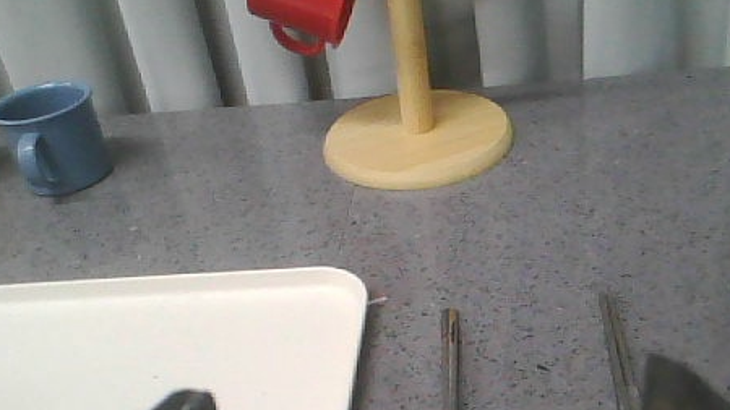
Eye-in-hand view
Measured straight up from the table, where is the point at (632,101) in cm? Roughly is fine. 0 cm
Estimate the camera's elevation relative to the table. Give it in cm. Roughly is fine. 29 cm
